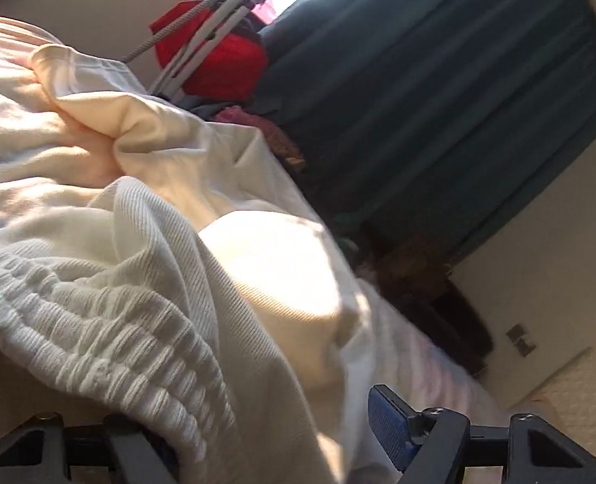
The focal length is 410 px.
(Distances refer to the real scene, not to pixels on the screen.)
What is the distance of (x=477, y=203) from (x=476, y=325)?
67.3 centimetres

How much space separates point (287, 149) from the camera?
1529 mm

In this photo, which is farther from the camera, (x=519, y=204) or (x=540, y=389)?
(x=519, y=204)

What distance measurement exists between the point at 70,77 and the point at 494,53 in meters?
1.815

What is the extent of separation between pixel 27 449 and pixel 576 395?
5.667 ft

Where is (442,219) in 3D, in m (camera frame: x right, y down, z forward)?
(0.763, -0.130, 2.076)

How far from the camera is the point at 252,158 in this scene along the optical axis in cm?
63.3

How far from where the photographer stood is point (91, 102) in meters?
0.378

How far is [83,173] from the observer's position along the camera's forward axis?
1.162 feet

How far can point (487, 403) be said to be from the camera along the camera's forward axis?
103.2 centimetres

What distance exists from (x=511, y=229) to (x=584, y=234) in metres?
0.456

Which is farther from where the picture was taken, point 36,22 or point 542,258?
point 542,258

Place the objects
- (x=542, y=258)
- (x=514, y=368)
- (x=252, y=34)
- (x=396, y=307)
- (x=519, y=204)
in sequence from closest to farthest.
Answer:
(x=252, y=34), (x=396, y=307), (x=514, y=368), (x=542, y=258), (x=519, y=204)

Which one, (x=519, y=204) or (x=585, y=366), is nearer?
(x=585, y=366)

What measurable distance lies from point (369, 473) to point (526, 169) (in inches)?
84.42

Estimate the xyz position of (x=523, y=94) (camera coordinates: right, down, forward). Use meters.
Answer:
(1.144, -0.790, 1.771)

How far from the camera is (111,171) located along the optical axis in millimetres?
396

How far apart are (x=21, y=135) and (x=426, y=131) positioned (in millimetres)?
1781

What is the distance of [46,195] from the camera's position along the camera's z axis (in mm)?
281

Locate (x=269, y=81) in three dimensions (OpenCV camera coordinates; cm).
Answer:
(-11.0, -63.8, 152.2)

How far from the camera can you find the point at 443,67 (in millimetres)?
1647

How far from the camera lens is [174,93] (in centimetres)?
122.9

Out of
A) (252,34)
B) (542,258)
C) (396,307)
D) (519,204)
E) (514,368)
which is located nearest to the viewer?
(252,34)
